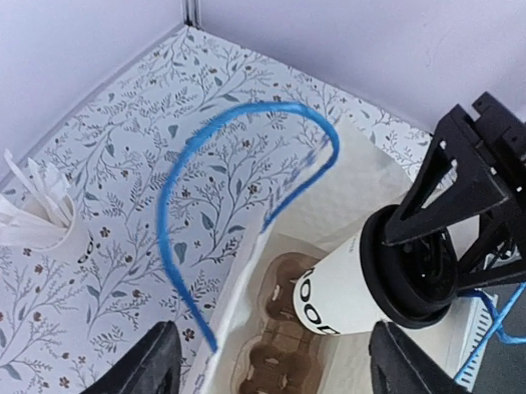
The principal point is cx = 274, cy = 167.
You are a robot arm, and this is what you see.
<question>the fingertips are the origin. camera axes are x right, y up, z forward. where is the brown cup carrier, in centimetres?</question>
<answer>0.5, -19.9, 28.3</answer>
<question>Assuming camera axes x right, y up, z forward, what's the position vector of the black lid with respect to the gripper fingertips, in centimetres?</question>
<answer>8.0, -1.4, 9.1</answer>
